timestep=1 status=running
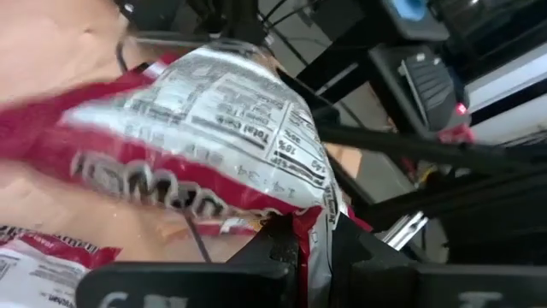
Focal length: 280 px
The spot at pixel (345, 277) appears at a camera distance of 6 cm.
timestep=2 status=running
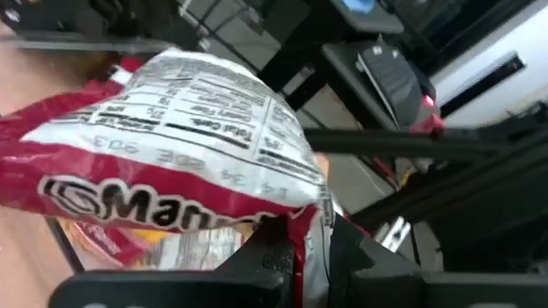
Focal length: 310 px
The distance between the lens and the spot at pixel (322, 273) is 7 cm.
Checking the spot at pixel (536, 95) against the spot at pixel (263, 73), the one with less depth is the spot at pixel (263, 73).
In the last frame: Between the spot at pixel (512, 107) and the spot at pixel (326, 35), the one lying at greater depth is the spot at pixel (512, 107).
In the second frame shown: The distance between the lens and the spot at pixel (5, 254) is 19 cm.
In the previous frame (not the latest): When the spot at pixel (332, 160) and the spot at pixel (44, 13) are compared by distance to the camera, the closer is the spot at pixel (44, 13).
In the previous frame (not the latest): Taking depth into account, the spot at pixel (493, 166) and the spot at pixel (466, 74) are 318 cm apart.
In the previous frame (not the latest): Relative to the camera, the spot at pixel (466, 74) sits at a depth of 280 cm.
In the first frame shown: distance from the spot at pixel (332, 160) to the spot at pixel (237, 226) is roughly 21 cm
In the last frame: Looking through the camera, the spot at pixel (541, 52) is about 232 cm away.
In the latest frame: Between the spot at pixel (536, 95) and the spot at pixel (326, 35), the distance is 273 cm.
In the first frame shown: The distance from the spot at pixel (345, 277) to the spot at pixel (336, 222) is 2 cm.
